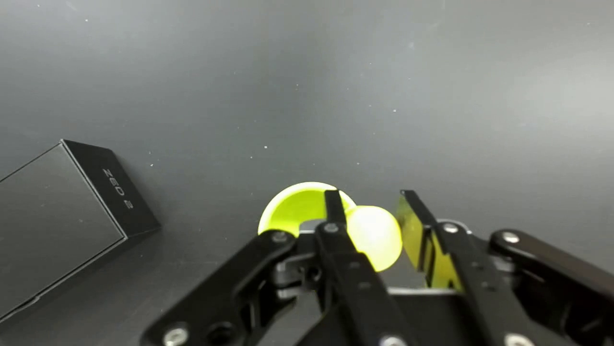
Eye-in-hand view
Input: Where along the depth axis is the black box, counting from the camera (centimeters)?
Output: Approximately 29.3 cm.
